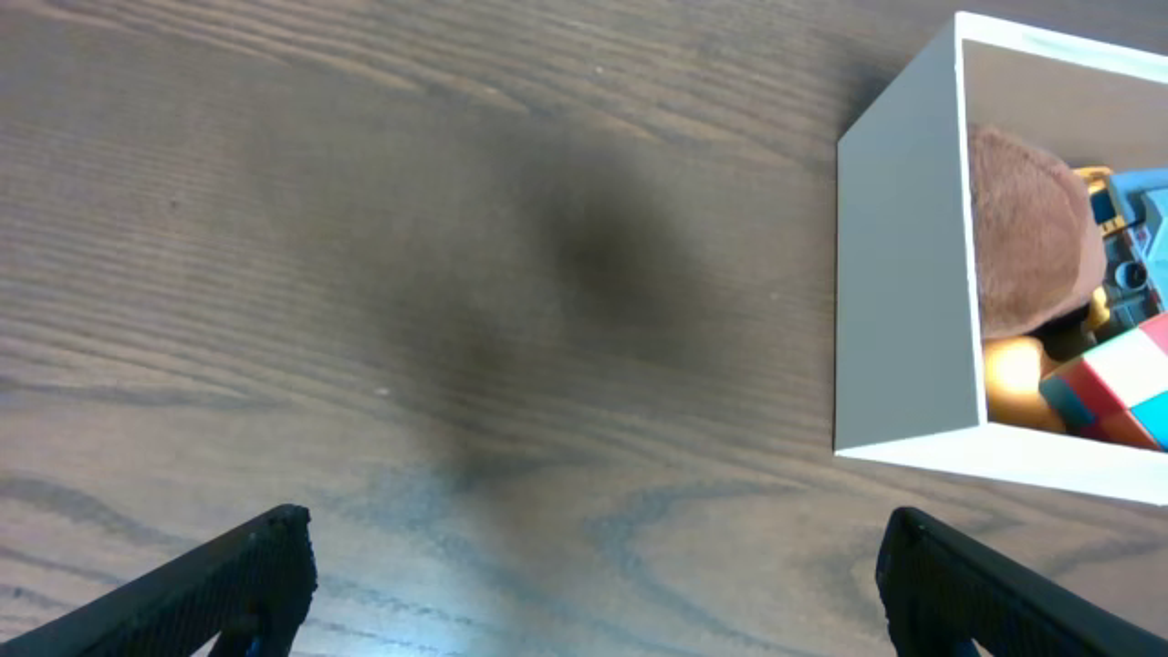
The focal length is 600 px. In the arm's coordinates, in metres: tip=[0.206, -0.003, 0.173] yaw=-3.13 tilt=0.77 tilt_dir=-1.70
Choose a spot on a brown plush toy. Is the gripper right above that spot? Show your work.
Brown plush toy: pixel (1035, 230)
Where the gripper would land: (530, 525)
Offset right in the image ≈ 0.207 m
Offset up in the image ≈ 0.123 m
Image right, in the arm's axes = (cos(yaw), sin(yaw)) = (cos(-3.13), sin(-3.13)) = (-1.000, -0.012)
Image up, in the arm's axes = (-sin(yaw), cos(yaw)) = (0.012, -1.000)
Move = offset right × image right + offset up × image up = 0.207 × (-1.000, -0.012) + 0.123 × (0.012, -1.000) = (-0.206, -0.125) m
New position = tip + move = (0.206, -0.003) + (-0.206, -0.125) = (0.000, -0.128) m
Length of the move = √((-0.206)² + (-0.125)²) = 0.241 m
Lined up (within 0.02 m)? 0.241 ≥ 0.02, so no
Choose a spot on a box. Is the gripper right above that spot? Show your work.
Box: pixel (1068, 90)
Where the gripper would land: (530, 525)
Offset right in the image ≈ 0.248 m
Offset up in the image ≈ 0.203 m
Image right, in the arm's axes = (cos(yaw), sin(yaw)) = (cos(-3.13), sin(-3.13)) = (-1.000, -0.012)
Image up, in the arm's axes = (-sin(yaw), cos(yaw)) = (0.012, -1.000)
Move = offset right × image right + offset up × image up = 0.248 × (-1.000, -0.012) + 0.203 × (0.012, -1.000) = (-0.246, -0.206) m
New position = tip + move = (0.206, -0.003) + (-0.246, -0.206) = (-0.040, -0.209) m
Length of the move = √((-0.246)² + (-0.206)²) = 0.321 m
Lined up (within 0.02 m)? 0.321 ≥ 0.02, so no
